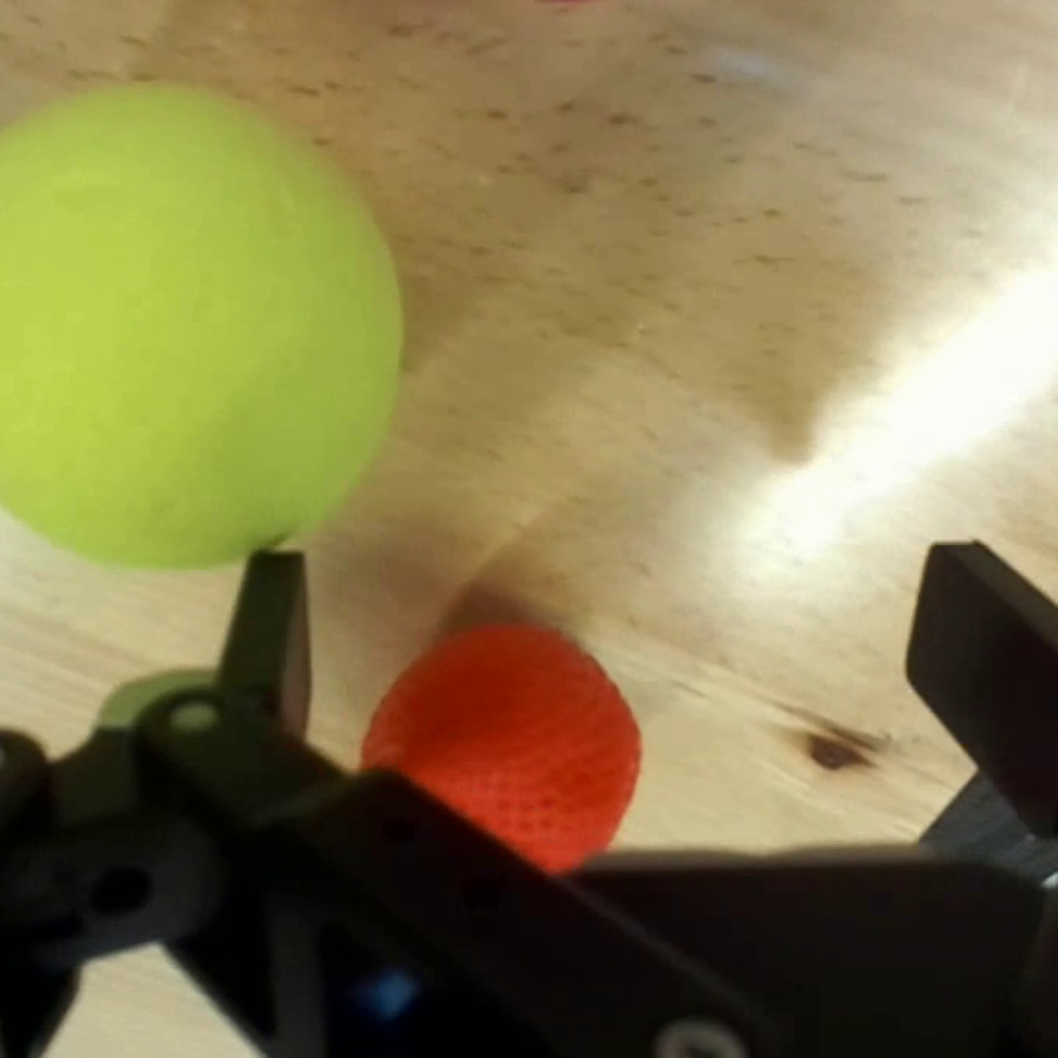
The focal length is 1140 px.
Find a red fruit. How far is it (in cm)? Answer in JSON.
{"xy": [513, 725], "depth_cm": 16.8}
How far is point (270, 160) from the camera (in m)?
0.129
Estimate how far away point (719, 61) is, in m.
0.158
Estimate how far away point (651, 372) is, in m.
0.179
